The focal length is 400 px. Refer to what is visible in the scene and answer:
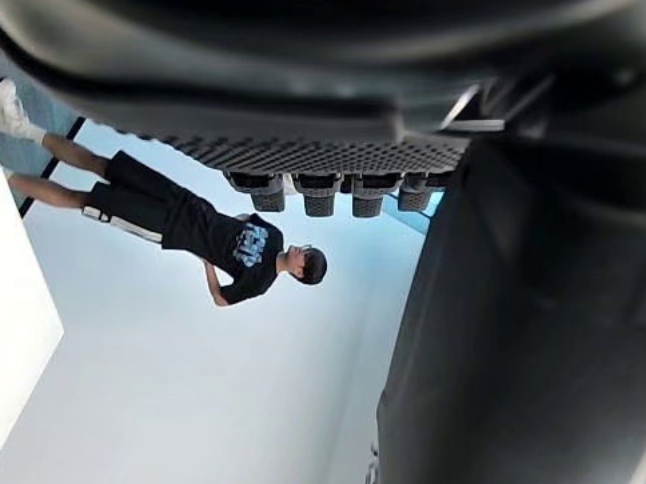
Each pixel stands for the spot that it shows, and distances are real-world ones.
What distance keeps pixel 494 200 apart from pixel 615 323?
1.8 centimetres

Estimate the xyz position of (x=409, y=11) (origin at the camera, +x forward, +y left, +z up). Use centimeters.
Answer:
(4.2, -0.9, 2.3)

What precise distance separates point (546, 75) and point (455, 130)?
0.038 feet

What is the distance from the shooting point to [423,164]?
7.7 cm

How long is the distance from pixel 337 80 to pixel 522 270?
0.030 m

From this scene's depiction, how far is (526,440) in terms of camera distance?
0.152 feet

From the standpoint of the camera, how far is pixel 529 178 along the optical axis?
43mm

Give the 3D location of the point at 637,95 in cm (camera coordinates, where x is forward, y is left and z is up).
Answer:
(4.3, -3.3, 1.5)

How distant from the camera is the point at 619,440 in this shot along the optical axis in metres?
0.044

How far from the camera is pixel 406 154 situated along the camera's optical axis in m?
0.068

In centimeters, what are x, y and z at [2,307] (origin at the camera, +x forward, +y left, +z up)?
(58.6, 47.0, -9.7)

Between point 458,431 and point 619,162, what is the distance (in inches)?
1.45

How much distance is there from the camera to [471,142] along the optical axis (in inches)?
2.09

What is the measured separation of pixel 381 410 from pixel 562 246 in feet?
0.154

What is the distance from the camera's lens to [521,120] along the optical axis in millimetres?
48

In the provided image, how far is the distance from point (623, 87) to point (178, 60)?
0.048 metres

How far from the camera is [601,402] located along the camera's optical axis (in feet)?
0.143

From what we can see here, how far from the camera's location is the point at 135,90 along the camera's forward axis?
5.2 centimetres
